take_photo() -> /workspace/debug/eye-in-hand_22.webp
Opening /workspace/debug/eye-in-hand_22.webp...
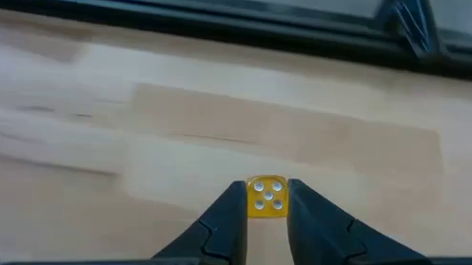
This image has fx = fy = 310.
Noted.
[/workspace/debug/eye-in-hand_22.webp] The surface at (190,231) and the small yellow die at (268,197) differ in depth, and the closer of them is the surface at (190,231).
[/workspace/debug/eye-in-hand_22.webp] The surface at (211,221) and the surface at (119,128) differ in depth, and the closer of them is the surface at (211,221).
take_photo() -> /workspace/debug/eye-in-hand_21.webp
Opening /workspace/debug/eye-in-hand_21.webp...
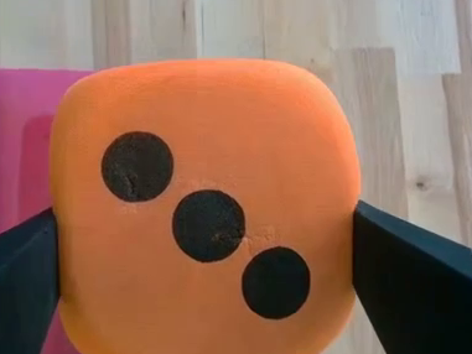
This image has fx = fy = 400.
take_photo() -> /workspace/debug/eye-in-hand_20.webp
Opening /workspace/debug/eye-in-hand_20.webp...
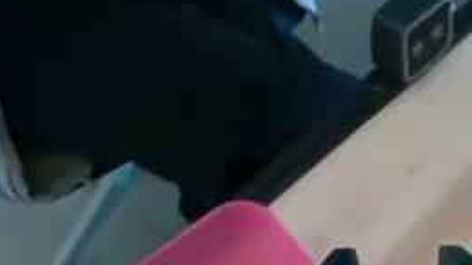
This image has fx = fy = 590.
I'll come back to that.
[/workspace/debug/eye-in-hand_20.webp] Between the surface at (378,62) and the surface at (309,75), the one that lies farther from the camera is the surface at (309,75).
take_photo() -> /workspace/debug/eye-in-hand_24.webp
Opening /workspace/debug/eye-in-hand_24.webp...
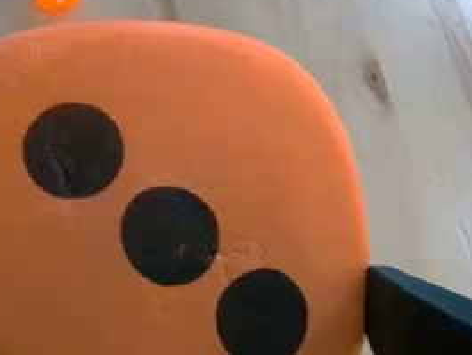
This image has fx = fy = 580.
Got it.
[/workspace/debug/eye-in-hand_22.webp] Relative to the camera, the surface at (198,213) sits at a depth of 188 millimeters.
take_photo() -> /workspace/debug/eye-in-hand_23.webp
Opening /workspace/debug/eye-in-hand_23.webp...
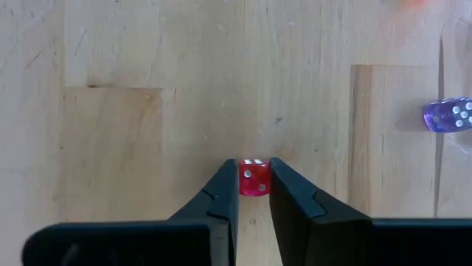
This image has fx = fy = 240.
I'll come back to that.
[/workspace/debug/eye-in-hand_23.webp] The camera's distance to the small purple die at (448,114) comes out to 102 millimeters.
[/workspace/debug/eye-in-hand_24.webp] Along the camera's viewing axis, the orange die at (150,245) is 101 millimeters out.
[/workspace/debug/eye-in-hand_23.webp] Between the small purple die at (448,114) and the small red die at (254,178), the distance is 88 millimeters.
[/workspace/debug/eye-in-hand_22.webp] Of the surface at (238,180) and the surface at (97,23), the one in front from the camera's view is the surface at (238,180).
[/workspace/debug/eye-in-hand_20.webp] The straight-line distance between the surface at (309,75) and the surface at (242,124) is 91 millimeters.
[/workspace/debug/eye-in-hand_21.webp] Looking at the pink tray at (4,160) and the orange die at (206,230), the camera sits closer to the orange die.
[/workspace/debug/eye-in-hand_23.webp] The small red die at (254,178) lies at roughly 102 millimeters from the camera.
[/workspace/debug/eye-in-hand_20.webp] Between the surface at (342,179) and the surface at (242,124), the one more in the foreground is the surface at (342,179).
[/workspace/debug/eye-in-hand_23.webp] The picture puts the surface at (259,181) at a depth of 102 millimeters.
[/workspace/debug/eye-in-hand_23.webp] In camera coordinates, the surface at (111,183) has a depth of 106 millimeters.
